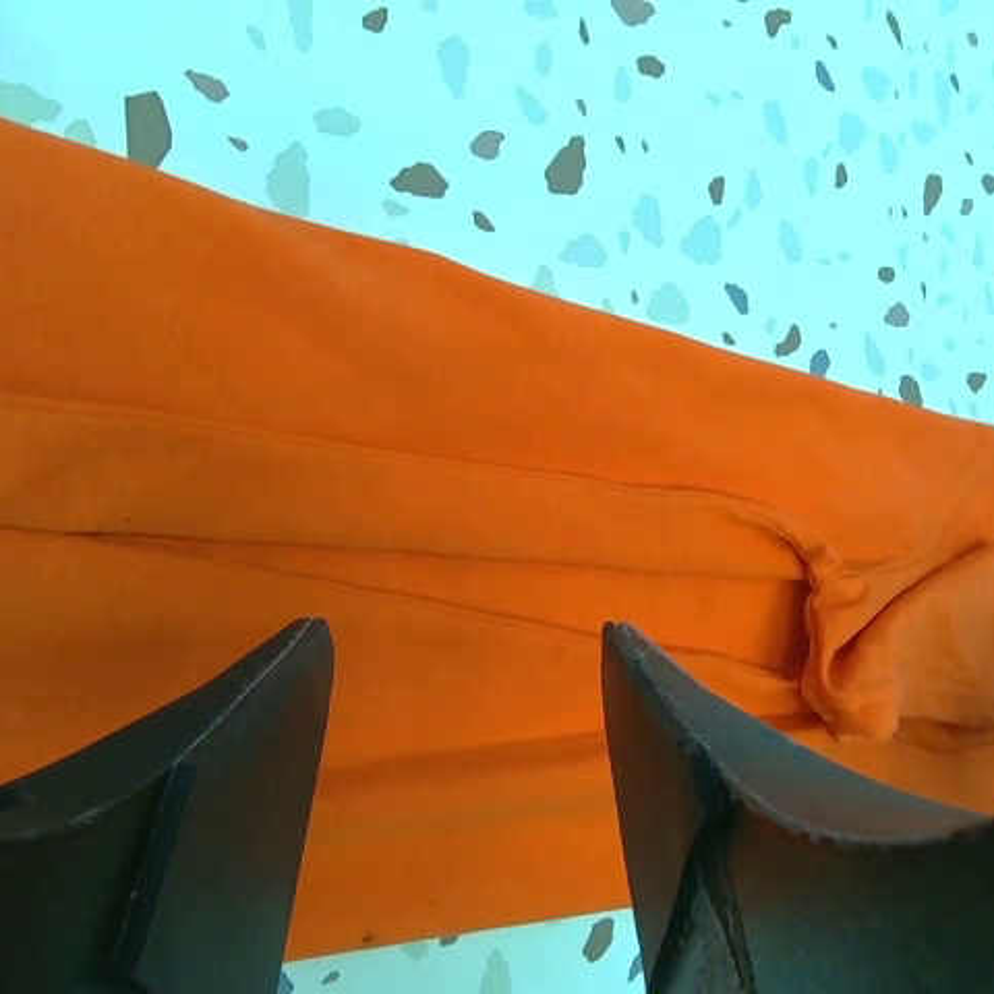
Laterally, the orange cloth at pixel (156, 419) lies away from the gripper tips by 7.8 centimeters left.
The remaining forward travel before the fingers are even with the orange cloth at pixel (156, 419) is 6.8 centimeters.
